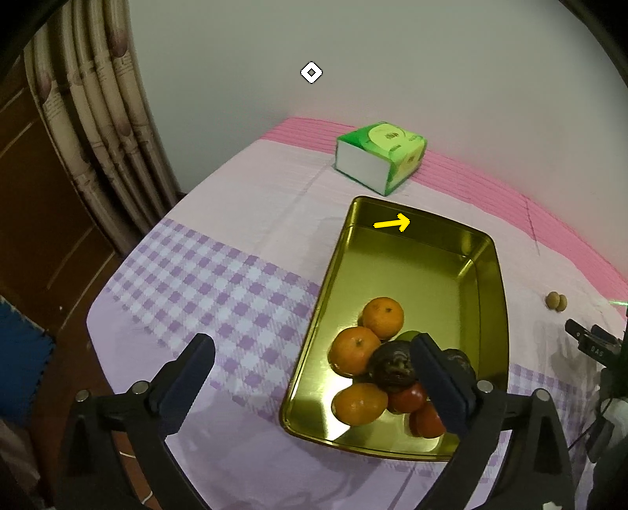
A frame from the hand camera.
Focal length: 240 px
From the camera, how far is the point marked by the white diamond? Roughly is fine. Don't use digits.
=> four hundred one millimetres
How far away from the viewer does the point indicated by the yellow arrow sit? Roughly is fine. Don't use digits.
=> two hundred fifty-nine millimetres
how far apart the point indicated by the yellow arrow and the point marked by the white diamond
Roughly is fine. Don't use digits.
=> four hundred twelve millimetres
